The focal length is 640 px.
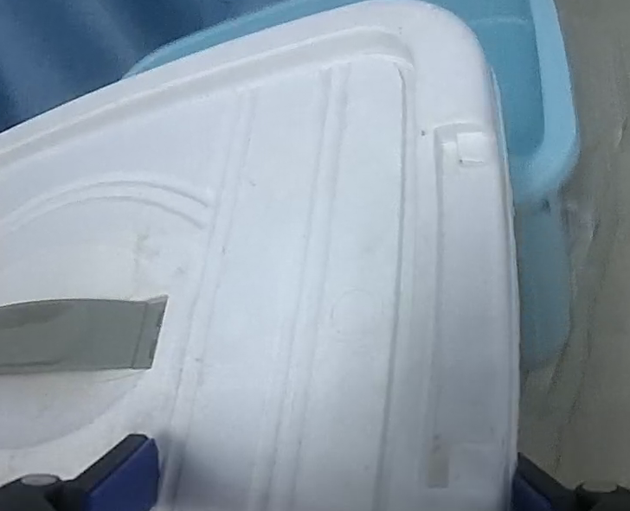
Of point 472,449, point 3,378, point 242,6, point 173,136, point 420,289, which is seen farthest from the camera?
point 242,6

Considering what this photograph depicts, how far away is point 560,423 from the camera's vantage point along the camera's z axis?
316 millimetres

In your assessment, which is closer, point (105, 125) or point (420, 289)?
point (420, 289)

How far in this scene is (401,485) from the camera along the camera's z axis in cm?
12.0

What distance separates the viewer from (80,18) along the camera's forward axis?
0.718 meters

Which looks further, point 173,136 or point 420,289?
point 173,136

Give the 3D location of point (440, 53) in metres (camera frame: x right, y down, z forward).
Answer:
(0.036, -0.059, 0.178)

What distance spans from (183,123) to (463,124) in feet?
0.338

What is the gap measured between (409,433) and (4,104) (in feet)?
2.850

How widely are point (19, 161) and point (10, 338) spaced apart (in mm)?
105

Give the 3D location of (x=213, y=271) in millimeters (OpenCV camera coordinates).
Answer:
(-28, 4, 175)

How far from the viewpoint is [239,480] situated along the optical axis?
137mm

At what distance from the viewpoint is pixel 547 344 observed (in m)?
0.328

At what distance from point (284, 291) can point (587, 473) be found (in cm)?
22.0

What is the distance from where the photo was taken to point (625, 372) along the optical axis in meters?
0.317

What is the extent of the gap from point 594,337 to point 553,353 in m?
0.028

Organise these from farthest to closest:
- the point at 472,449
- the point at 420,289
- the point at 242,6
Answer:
the point at 242,6
the point at 420,289
the point at 472,449

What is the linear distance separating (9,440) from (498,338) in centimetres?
14.5

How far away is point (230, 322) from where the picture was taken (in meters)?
0.162

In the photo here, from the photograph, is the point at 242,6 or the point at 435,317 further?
the point at 242,6

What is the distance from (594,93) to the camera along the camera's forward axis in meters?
0.461

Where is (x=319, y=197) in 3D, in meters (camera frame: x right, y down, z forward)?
(0.001, -0.015, 0.172)

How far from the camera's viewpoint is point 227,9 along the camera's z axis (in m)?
0.641
